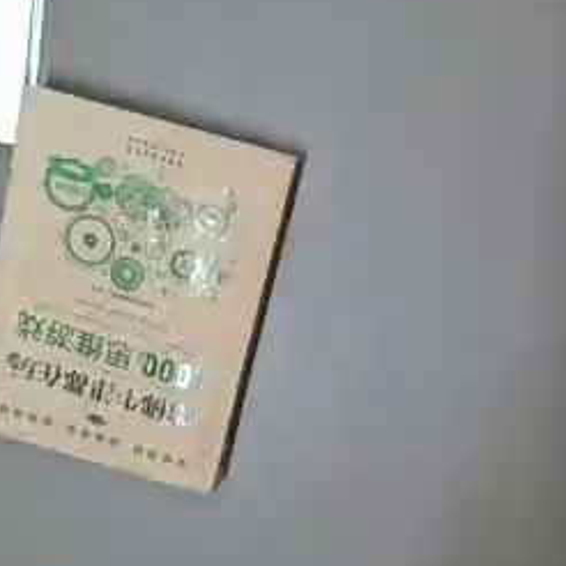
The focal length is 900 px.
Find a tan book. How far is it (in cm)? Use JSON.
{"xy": [141, 226], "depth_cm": 55.4}
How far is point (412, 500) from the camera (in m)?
0.603
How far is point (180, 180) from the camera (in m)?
0.545
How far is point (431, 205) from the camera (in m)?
0.559
